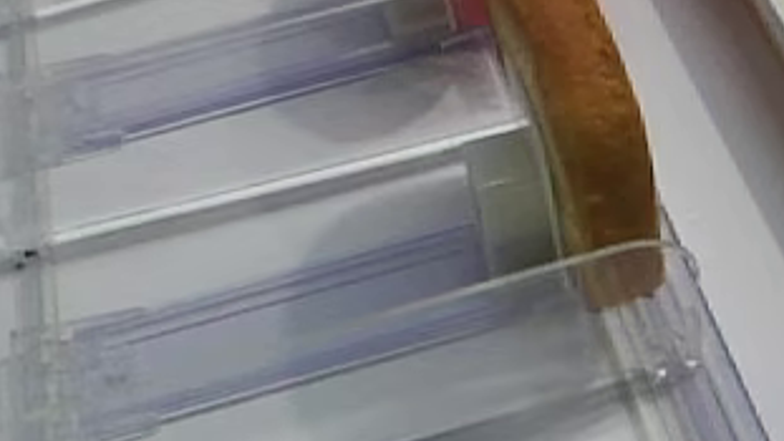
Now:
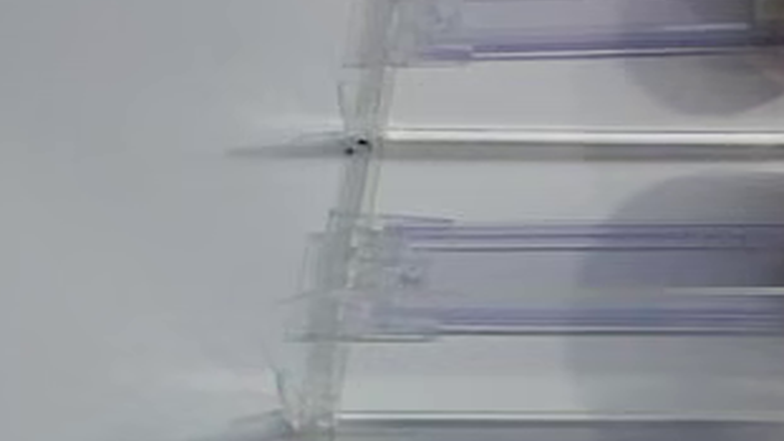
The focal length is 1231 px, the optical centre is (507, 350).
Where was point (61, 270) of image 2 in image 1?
out of view
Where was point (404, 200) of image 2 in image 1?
[88, 300]
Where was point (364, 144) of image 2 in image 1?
[32, 255]
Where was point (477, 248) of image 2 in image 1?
[176, 328]
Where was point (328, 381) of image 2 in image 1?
out of view
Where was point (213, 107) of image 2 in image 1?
out of view
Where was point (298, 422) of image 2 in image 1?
out of view
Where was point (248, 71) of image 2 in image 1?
out of view
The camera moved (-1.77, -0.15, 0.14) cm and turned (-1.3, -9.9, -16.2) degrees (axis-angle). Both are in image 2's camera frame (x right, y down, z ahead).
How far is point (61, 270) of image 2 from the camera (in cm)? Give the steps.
In image 1: out of view, so can't triangulate
Depth ~ 36.7 cm
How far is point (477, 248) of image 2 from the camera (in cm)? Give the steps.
In image 1: (176, 328)
Lens distortion: small
Without the rotation = (176, 328) rotated by (1.3, 9.9, 16.2) degrees = (415, 242)
Shift in x = 415 - 477 = -62 px
Pixels from centre = 415 - 507 = -92 px
Depth = (focal length * move right - pixels from centre * move ahead) / shift = (1231 * (-1.77) - (-92) * 0.14) / (-62) = (-2178.87 - (-12.88)) / (-62) = -2165.99 / (-62) = 34.9 cm
